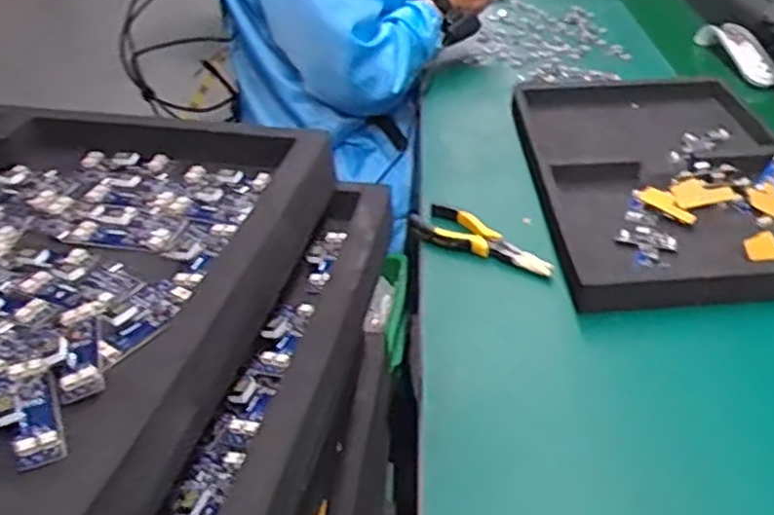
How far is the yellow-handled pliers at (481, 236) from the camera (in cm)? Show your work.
Opposite edges: (410, 220), (553, 265)
Actual size across the view ≈ 14.9 cm
Apparent size = √((553 − 410)² + (265 − 220)²) = 150 px
Focal length ≈ 690 px
Depth = focal length × actual size / apparent size = 690 × 14.9 / 150 = 68.5 cm
